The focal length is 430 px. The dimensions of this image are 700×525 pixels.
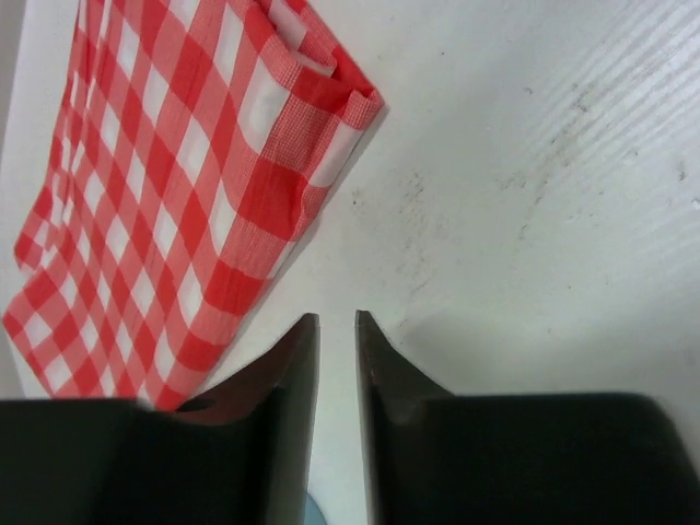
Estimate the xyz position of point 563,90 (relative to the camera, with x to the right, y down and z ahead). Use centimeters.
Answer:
(6.7, -5.6, 13.6)

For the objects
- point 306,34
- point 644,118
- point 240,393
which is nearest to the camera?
point 240,393

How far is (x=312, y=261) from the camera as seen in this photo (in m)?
0.22

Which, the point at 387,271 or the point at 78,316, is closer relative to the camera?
the point at 387,271

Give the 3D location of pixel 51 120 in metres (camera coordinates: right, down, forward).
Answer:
(-0.298, -0.144, 0.424)

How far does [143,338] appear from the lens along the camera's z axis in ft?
1.08

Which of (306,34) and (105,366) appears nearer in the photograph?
(306,34)

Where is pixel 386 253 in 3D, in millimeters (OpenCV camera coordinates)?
(15, -5, 187)

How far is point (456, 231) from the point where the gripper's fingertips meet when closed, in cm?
5.8

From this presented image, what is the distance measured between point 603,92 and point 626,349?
0.08 meters

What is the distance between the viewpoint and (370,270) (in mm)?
194

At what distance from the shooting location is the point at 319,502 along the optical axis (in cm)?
23.8

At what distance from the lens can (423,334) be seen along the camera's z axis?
18.0 centimetres

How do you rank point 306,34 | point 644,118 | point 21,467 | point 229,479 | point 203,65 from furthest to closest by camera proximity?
point 203,65 → point 306,34 → point 644,118 → point 229,479 → point 21,467

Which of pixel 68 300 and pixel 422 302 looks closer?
pixel 422 302

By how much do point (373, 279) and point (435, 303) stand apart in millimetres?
32

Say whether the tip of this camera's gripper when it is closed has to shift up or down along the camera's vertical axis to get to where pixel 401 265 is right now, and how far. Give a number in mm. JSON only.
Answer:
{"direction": "up", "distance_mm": 19}

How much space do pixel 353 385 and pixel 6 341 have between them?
0.78 m

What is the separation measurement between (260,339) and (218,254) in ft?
0.18

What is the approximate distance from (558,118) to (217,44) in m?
0.18

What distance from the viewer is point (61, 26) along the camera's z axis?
37.8 centimetres

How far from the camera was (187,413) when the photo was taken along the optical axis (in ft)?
0.23

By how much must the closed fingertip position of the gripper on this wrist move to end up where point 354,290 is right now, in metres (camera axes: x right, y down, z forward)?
(0.006, -0.008, 0.052)

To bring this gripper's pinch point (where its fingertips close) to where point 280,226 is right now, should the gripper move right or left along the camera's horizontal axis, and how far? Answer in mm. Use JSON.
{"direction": "left", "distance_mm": 30}

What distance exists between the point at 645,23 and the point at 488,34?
0.154 ft

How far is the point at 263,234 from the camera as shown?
0.22 m

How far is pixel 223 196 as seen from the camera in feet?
0.76
